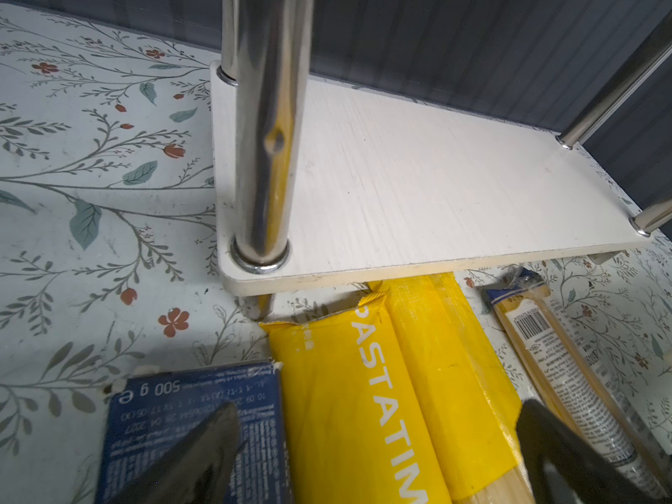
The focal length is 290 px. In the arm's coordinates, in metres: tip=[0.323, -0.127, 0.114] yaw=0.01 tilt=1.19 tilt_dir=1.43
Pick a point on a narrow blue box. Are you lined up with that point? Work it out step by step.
Narrow blue box: pixel (162, 404)
Spot straight below the gripper: (329, 447)
Error right in the image ~ -0.079 m
Error up in the image ~ 0.011 m
Image right, in the arm's axes = (cos(yaw), sin(yaw)) = (cos(0.01), sin(0.01)) = (1.000, 0.010)
Image up, in the arm's axes = (-sin(yaw), cos(yaw)) = (-0.010, 1.000)
Move = error right * image right + error up * image up = -0.079 * (1.000, 0.010) + 0.011 * (-0.010, 1.000) = (-0.079, 0.010) m
Target = tip + move = (0.323, -0.127) + (-0.079, 0.010) = (0.244, -0.117) m
Length of the move = sqrt((-0.079)**2 + 0.010**2) = 0.080 m
Lined up (within 0.02 m)? 0.080 >= 0.02, so no
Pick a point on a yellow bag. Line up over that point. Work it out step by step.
Yellow bag: pixel (469, 400)
Spot straight below the gripper: (329, 447)
Error right in the image ~ 0.093 m
Error up in the image ~ 0.028 m
Image right, in the arm's axes = (cos(yaw), sin(yaw)) = (cos(0.01), sin(0.01)) = (1.000, 0.010)
Image up, in the arm's axes = (-sin(yaw), cos(yaw)) = (-0.010, 1.000)
Move = error right * image right + error up * image up = 0.093 * (1.000, 0.010) + 0.028 * (-0.010, 1.000) = (0.093, 0.029) m
Target = tip + move = (0.323, -0.127) + (0.093, 0.029) = (0.416, -0.098) m
Length of the move = sqrt(0.093**2 + 0.029**2) = 0.097 m
Lined up already (within 0.02 m)? 0.097 >= 0.02, so no
